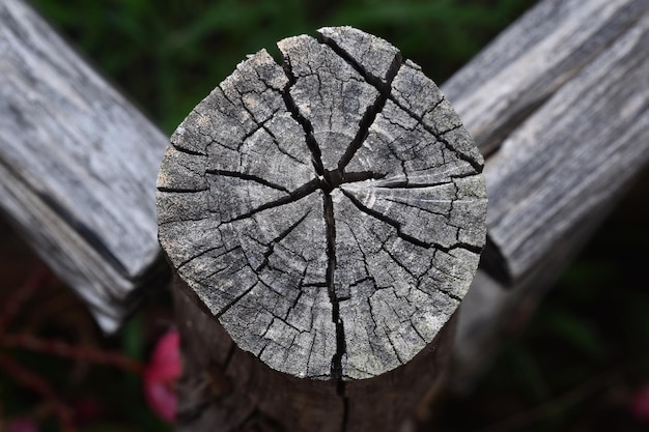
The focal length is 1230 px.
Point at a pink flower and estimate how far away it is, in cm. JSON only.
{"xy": [164, 376], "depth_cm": 59.4}
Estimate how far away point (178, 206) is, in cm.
41.8
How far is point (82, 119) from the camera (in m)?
0.53
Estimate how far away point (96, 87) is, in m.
0.54
